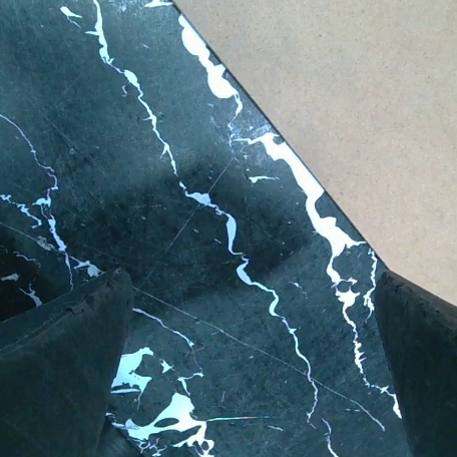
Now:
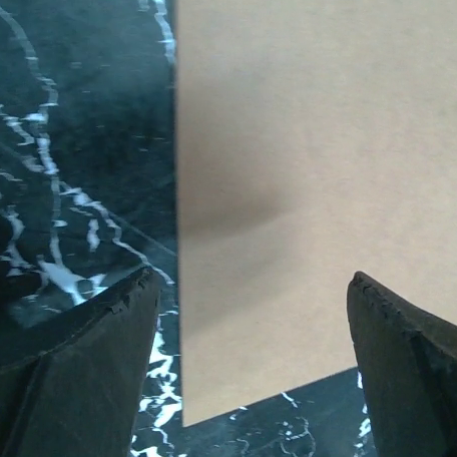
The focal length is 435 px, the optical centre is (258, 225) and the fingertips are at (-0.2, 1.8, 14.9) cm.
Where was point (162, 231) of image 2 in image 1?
[174, 293]
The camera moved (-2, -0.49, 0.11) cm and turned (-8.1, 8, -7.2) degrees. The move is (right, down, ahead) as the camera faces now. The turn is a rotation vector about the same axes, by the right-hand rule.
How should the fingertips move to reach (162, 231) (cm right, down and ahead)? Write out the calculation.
In image 1: (174, 293)
Lens distortion: small
Without the rotation = (174, 293) rotated by (8.1, -8, 7.2) degrees = (106, 217)
Parallax in x = 106 − 162 = -56 px
Pixels from centre = 106 − 258 = -152 px
Depth = (focal length × move right − pixels from centre × move ahead) / parallax = (435 × (-2) − (-152) × 0.11) / (-56) = (-870 − (-16.72)) / (-56) = -853.28 / (-56) = 15.2 cm
Right of the camera = (x − centre x) × depth / focal length = (162 − 258) × 15.2 / 435 = -3.4 cm
Down from the camera = (y − centre y) × depth / focal length = (231 − 225) × 15.2 / 435 = 0.2 cm
Offset = (right, down, depth) − fingertips = (-3.4, 0.2, 15.2) − (-0.2, 1.8, 14.9) = (-3.2, -1.6, 0.3) cm
Would closing now pinch that exact spot? maybe
